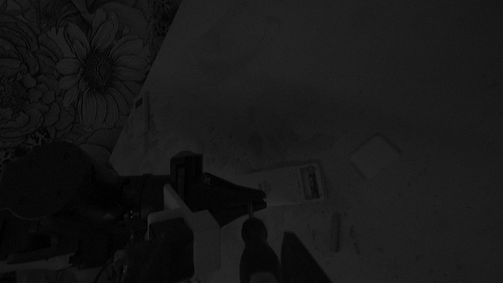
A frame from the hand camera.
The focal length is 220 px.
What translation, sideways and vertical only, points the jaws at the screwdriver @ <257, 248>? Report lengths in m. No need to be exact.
0.02 meters right, 0.04 meters down
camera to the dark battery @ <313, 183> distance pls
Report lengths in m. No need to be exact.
0.33 meters
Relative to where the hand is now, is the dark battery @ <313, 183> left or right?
right
